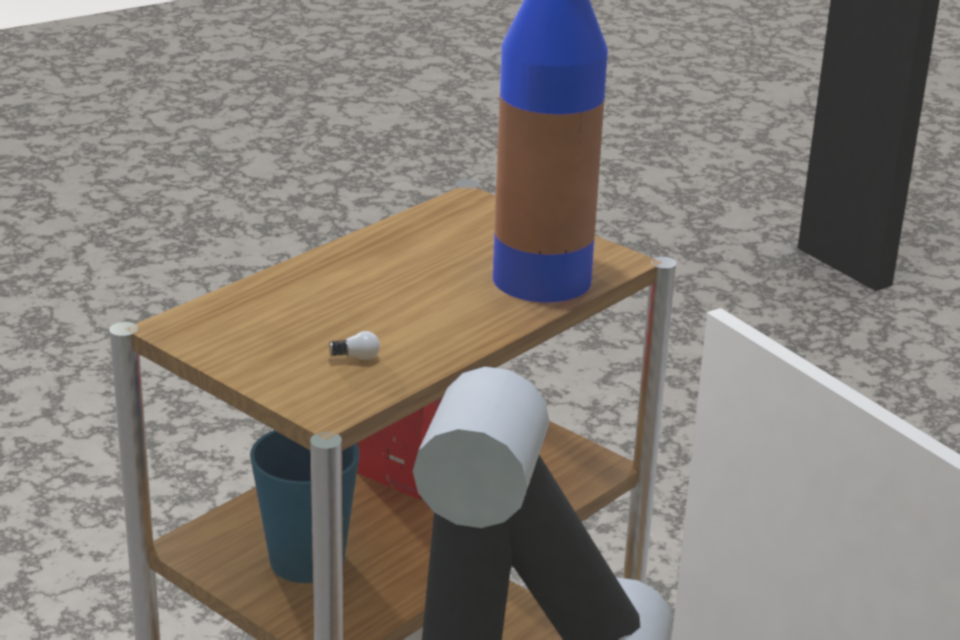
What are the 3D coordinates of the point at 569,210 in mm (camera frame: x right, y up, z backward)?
(65, 80, -1241)

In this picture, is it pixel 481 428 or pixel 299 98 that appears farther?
pixel 299 98

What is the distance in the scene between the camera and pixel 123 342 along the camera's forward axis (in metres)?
1.21

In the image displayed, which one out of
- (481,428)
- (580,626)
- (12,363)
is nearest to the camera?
(481,428)

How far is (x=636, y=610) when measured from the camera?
1034mm

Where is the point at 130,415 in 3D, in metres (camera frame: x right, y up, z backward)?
(-0.254, -0.069, -1.241)

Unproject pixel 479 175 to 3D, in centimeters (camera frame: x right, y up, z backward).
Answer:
(-0.1, 40.1, -473.6)

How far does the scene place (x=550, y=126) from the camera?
120.7 cm

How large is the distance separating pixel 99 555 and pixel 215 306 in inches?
79.39

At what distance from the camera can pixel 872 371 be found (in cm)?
384.4

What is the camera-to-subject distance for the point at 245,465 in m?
3.43

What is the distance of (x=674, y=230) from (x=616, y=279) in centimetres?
318.4

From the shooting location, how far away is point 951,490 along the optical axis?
166.5 centimetres

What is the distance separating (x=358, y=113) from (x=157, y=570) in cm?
389.5

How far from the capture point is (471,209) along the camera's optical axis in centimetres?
141.5

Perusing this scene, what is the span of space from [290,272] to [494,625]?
1.374 ft

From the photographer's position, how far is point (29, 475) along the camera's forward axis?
3.37m

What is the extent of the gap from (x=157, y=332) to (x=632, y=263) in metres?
0.37

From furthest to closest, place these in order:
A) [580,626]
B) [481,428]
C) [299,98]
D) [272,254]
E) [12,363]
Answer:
[299,98] → [272,254] → [12,363] → [580,626] → [481,428]

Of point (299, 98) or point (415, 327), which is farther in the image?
point (299, 98)

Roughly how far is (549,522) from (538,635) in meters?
0.61

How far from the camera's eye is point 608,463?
143.4cm
